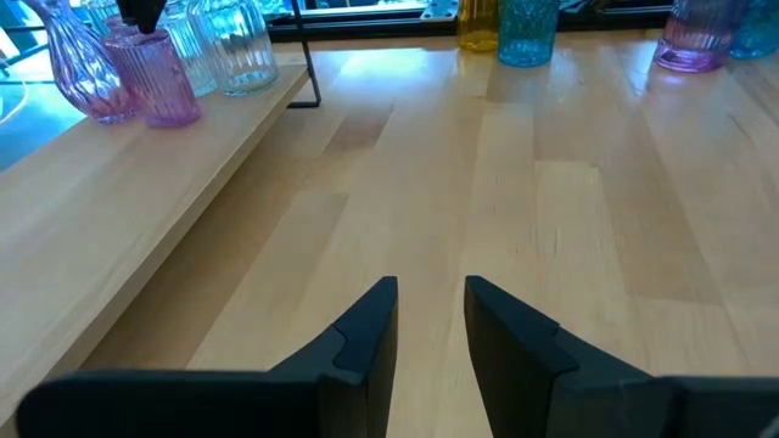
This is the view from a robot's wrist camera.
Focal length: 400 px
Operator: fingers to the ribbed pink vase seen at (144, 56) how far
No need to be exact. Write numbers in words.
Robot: three hundred thirteen millimetres
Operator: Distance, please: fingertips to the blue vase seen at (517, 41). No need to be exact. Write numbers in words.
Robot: four hundred twenty-one millimetres
